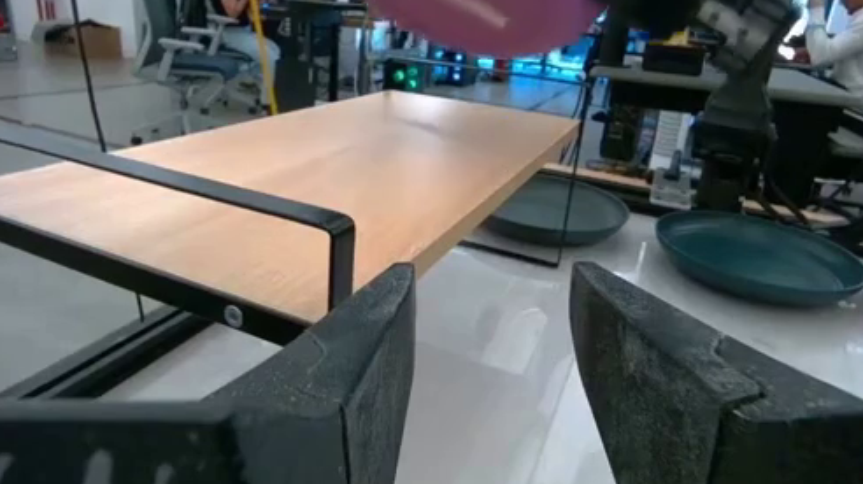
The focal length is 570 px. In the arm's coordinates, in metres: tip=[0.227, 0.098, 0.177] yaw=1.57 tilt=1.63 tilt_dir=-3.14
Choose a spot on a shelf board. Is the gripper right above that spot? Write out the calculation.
Shelf board: at (316, 167)
Going straight down, the gripper lands: below the picture
Error right in the picture: about -0.081 m
Error up in the picture: about 0.218 m
Picture right, in the arm's axes = (cos(yaw), sin(yaw)) = (cos(1.57), sin(1.57)) = (0.001, 1.000)
Picture up, in the arm's axes = (-sin(yaw), cos(yaw)) = (-1.000, 0.001)
Move = error right * picture right + error up * picture up = -0.081 * (0.001, 1.000) + 0.218 * (-1.000, 0.001) = (-0.218, -0.081) m
Target = tip + move = (0.227, 0.098) + (-0.218, -0.081) = (0.009, 0.017) m
Distance to move = sqrt((-0.218)^2 + (-0.081)^2) = 0.233 m
Lined up (within 0.02 m)? 0.233 >= 0.02, so no
